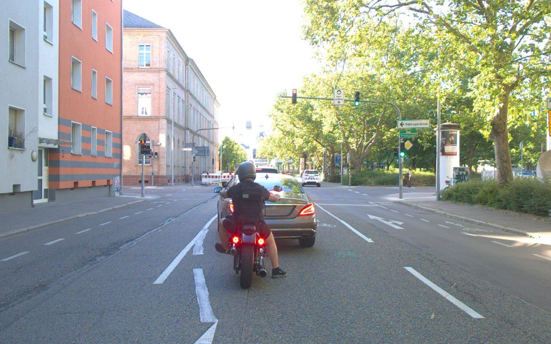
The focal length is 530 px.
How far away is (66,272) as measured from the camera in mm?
8186

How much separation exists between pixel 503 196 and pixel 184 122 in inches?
1769

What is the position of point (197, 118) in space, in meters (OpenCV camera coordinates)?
(-10.27, -6.66, 69.66)

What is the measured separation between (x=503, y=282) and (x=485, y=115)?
51.7 ft

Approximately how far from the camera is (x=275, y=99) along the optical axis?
247 feet

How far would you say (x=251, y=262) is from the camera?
671cm

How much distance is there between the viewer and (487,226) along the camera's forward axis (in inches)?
616

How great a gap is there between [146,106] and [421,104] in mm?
27242

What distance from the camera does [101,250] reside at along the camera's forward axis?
10.3m

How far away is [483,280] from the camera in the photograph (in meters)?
7.62

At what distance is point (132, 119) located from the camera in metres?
48.0

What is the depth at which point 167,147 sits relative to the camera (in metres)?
50.5

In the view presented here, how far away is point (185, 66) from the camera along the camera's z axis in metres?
60.3

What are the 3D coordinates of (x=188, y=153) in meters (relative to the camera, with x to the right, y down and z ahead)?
(-9.99, -2.01, 60.49)

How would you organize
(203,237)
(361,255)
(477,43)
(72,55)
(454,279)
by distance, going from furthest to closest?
(72,55), (477,43), (203,237), (361,255), (454,279)

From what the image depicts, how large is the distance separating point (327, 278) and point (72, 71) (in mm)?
20414

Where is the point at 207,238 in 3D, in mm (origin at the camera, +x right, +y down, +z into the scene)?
(-1535, 1437, 11936)

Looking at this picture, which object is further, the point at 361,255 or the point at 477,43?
the point at 477,43

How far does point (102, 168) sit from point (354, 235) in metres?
18.6

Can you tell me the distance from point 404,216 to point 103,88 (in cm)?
1711

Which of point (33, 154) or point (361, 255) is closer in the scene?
point (361, 255)

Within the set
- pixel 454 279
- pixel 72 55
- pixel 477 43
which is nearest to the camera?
pixel 454 279

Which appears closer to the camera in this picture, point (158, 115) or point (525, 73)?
point (525, 73)
